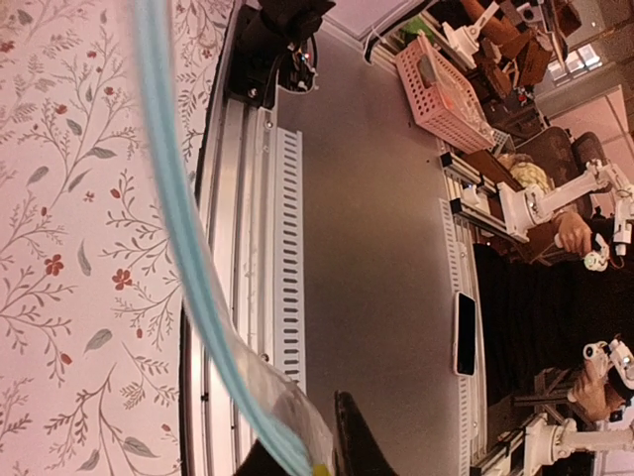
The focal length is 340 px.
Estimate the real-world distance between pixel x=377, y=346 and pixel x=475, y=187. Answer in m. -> 0.485 meters
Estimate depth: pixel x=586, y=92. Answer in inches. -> 107.7 inches
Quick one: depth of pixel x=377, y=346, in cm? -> 42.3 centimeters
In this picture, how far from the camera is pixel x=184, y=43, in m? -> 0.364 meters
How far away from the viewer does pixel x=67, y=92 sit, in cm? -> 26.0 centimeters
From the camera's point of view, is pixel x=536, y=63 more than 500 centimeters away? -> nope
